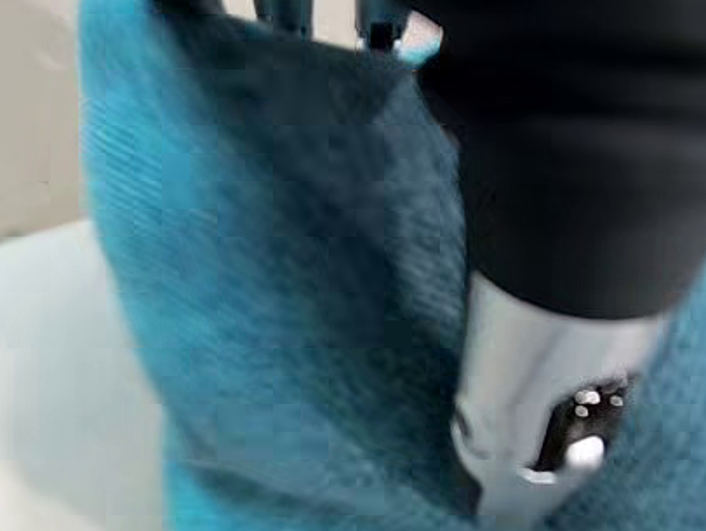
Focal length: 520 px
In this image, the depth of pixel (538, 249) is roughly 64 millimetres.
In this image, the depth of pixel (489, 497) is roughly 91 millimetres.
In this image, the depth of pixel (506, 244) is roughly 66 millimetres.
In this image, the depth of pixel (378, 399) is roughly 104 millimetres.
